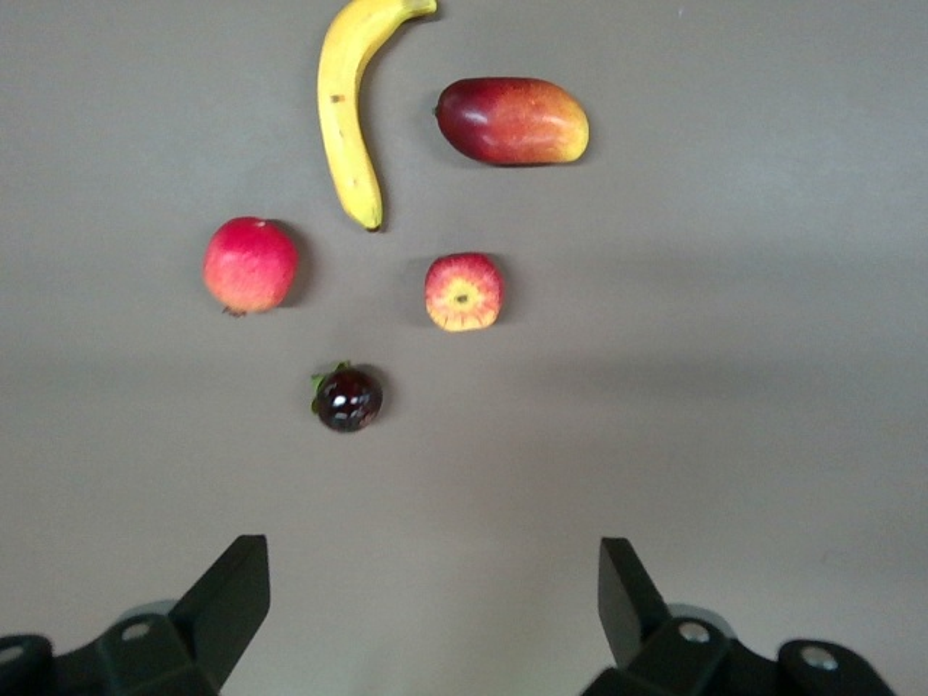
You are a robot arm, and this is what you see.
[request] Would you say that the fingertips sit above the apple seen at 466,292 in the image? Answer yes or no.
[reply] No
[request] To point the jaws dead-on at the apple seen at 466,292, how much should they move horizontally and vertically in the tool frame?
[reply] Right by 0.8 centimeters, up by 8.6 centimeters
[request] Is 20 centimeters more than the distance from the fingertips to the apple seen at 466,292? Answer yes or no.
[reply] No
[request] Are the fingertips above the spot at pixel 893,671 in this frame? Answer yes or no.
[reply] Yes
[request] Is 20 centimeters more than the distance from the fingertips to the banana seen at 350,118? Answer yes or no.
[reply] No
